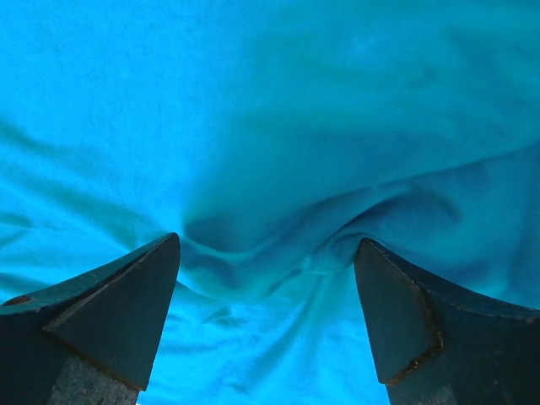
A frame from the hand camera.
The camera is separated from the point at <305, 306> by 166 mm.
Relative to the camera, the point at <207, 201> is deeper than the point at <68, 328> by 73 mm.
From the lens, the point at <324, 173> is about 132 mm away.
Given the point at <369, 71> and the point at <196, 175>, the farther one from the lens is the point at <196, 175>.
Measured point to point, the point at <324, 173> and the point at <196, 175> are 54 mm apart.
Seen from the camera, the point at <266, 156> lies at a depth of 133 mm.
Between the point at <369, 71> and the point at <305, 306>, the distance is 112 mm.
